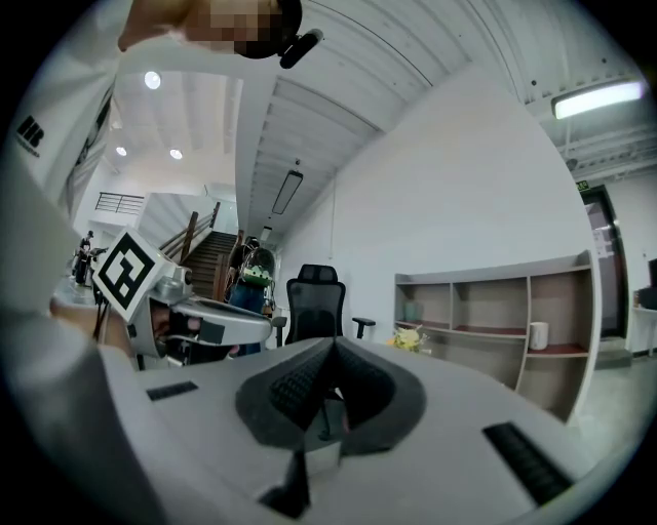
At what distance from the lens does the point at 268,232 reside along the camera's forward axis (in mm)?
3870

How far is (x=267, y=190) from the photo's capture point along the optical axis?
263.5 centimetres

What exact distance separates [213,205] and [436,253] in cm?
688.3

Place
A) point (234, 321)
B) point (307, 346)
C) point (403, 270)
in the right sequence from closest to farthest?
point (307, 346) < point (234, 321) < point (403, 270)

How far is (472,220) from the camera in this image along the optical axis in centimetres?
60.7

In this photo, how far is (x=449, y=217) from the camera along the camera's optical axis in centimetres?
72.4

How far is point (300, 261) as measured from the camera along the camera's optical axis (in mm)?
2853

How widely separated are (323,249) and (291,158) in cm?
138.9

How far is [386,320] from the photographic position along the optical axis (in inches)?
39.38

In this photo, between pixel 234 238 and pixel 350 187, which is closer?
pixel 350 187

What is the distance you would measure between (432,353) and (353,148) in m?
2.201

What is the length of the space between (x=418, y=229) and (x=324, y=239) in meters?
1.347

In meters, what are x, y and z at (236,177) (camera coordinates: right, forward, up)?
(-1.470, 1.980, 1.260)

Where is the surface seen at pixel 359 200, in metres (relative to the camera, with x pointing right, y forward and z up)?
(0.280, 1.508, 0.610)

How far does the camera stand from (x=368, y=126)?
4.516 feet

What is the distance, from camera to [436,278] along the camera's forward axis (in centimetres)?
74.1

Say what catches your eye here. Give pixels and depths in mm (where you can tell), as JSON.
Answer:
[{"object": "black office chair", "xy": [313, 309], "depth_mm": 1300}, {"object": "shelf", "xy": [493, 309]}, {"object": "white cup", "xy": [539, 335]}]

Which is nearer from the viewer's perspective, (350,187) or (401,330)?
(401,330)
